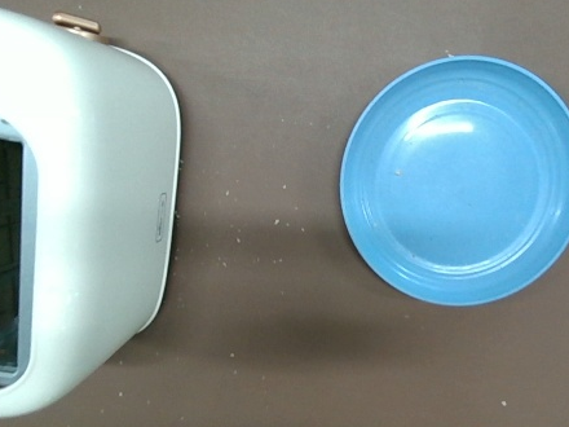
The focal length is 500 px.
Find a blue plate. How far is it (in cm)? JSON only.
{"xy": [463, 166], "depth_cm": 41.4}
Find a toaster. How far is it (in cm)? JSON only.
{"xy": [61, 122], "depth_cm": 24.8}
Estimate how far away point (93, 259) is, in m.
0.280
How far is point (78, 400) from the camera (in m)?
0.451
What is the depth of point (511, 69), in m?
0.380
